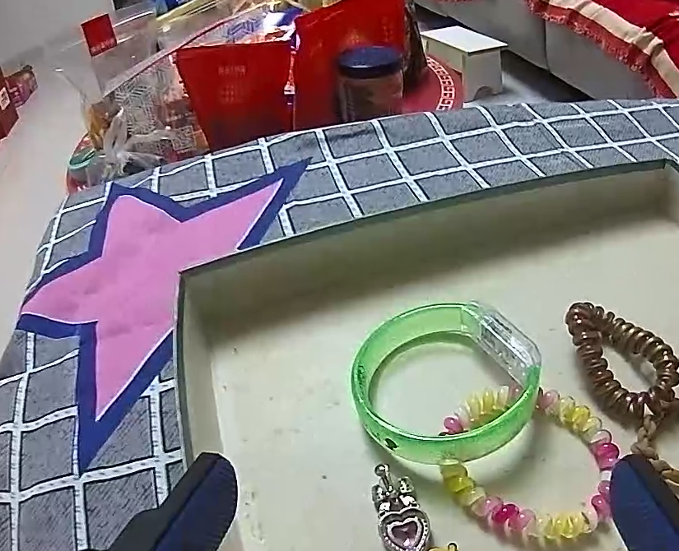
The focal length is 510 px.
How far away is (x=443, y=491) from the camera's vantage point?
172 mm

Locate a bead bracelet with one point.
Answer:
(532, 468)

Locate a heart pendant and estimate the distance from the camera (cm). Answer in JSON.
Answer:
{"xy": [405, 518], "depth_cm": 16.3}

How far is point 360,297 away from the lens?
0.249m

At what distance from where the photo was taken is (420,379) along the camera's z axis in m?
0.211

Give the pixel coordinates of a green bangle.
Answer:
(444, 386)

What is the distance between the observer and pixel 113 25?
0.677 metres

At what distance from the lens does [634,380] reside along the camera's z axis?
0.191 metres

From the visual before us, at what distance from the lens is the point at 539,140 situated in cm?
35.5

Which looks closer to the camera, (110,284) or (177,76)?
(110,284)

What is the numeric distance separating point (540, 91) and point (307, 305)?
1.660 metres

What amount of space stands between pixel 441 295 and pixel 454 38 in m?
1.644

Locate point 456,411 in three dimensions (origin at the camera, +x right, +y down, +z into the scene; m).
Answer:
(0.047, 0.055, 0.196)

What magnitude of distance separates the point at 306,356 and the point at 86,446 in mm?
116

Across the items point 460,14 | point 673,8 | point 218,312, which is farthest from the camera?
point 460,14

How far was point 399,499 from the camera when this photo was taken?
0.553 feet

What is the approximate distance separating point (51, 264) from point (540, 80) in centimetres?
171.7

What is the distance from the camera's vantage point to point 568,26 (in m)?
1.205

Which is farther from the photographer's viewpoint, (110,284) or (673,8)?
(673,8)

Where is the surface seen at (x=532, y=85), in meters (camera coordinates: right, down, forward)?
(0.660, -0.690, 1.625)

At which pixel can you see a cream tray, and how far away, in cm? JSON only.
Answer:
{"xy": [269, 382], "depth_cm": 22.1}
